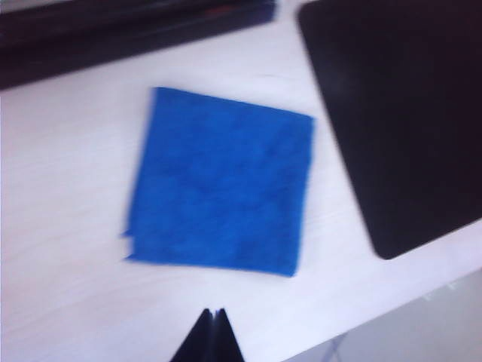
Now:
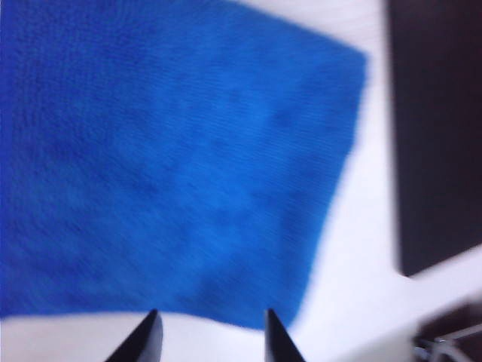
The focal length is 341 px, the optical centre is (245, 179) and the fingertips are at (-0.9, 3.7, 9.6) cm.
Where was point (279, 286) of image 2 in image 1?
[283, 247]
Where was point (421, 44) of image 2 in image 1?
[346, 109]
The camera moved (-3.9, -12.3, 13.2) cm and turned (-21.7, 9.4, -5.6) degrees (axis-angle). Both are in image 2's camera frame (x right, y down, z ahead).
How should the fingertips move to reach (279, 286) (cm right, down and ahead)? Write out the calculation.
Same point in image 1: (283, 247)
Lens distortion: small
Corrected for the turn = (283, 247) rotated by (21.7, -9.4, 5.6) degrees = (226, 117)
Shift in y = 117 - 286 = -169 px
Pixels from centre = 117 - 179 = -62 px
Depth = (focal length * move down - pixels from centre * move ahead) / shift = (341 * (-12.3) - (-62) * 13.2) / (-169) = (-4194.3 - (-818.4)) / (-169) = -3375.9 / (-169) = 20.0 cm
Right of the camera = (x - centre x) * depth / focal length = (279 - 245) * 20.0 / 341 = 2.0 cm
Down from the camera = (y - centre y) * depth / focal length = (286 - 179) * 20.0 / 341 = 6.3 cm
Offset = (right, down, depth) - fingertips = (2.0, 6.3, 20.0) - (-0.9, 3.7, 9.6) = (2.9, 2.6, 10.4) cm
Between the fingers? no
